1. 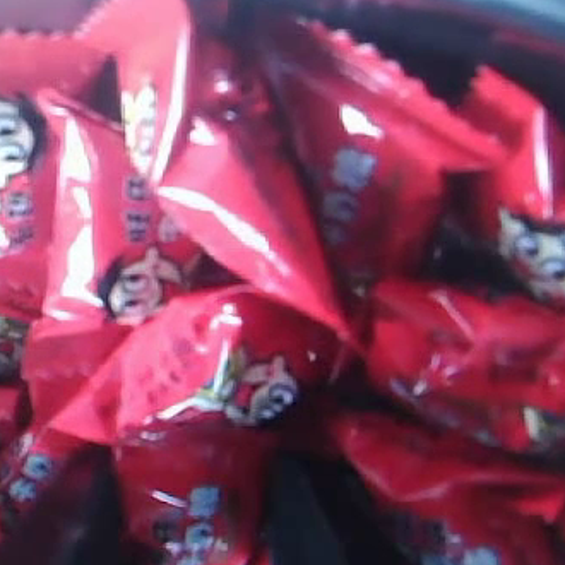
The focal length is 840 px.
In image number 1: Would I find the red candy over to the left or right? Right
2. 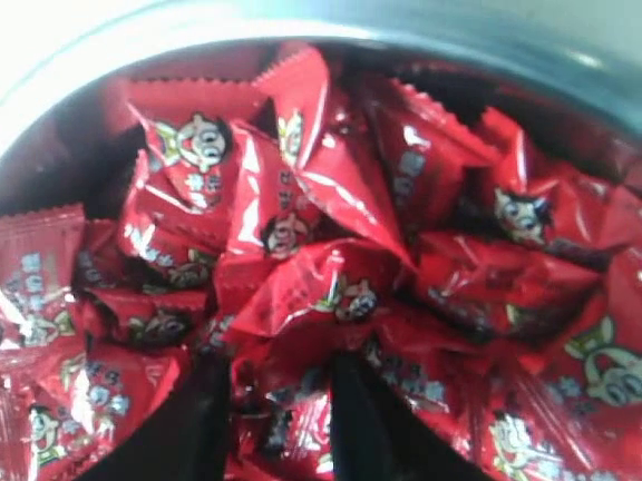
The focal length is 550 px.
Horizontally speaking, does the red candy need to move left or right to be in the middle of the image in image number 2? Right
